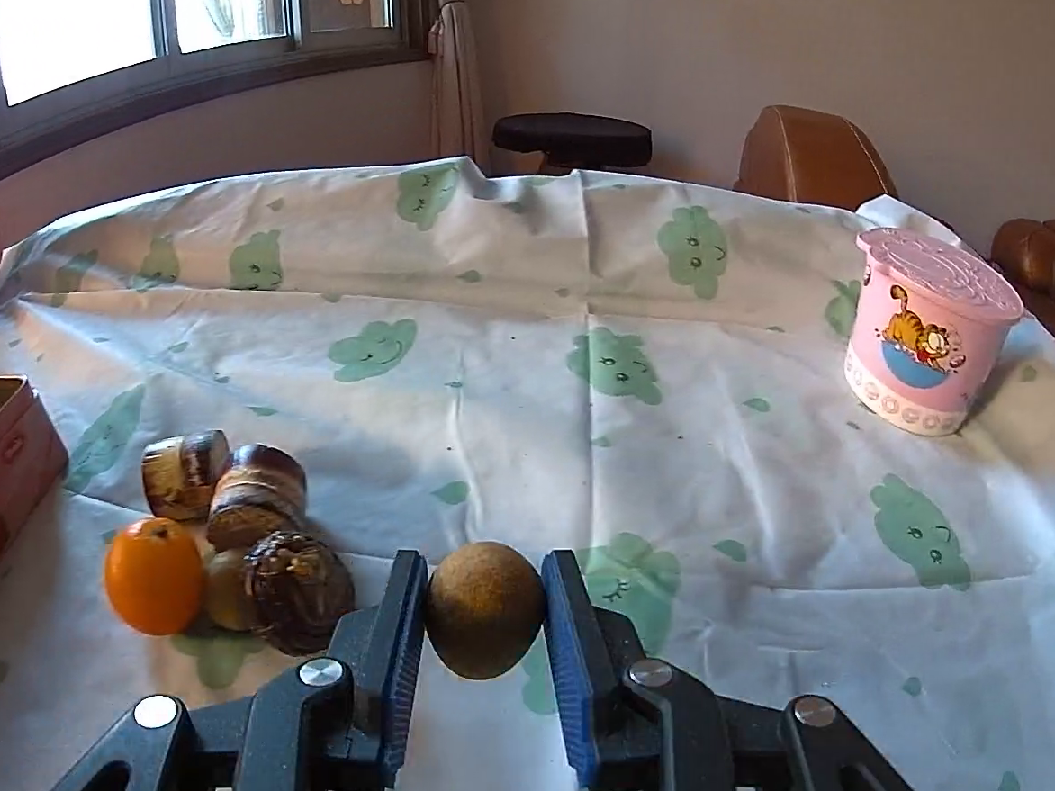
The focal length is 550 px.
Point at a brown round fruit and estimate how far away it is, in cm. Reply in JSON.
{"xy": [484, 609], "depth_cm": 10.5}
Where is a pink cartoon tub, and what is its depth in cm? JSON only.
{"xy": [934, 312], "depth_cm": 18.8}
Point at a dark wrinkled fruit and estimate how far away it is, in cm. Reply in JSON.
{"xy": [300, 588], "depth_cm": 14.1}
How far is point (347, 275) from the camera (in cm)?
33.2
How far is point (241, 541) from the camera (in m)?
0.16
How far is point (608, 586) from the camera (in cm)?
16.6
